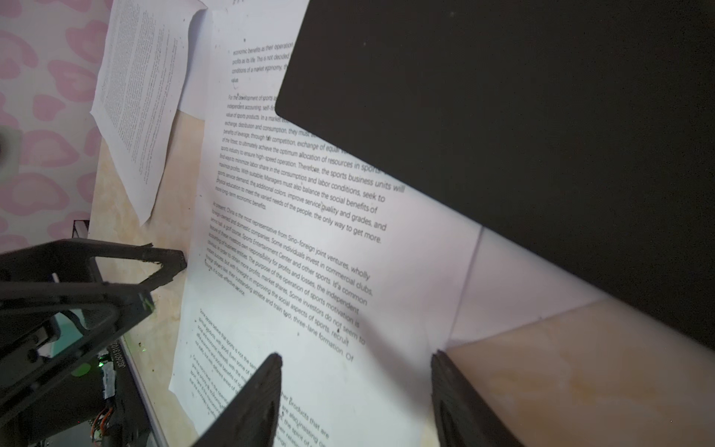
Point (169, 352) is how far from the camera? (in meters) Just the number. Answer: 0.228
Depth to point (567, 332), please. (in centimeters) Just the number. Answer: 7.5
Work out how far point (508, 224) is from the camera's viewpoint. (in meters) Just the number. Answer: 0.082
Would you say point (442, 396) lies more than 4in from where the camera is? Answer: no
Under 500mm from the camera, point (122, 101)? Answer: yes
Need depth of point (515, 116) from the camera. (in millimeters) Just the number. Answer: 81
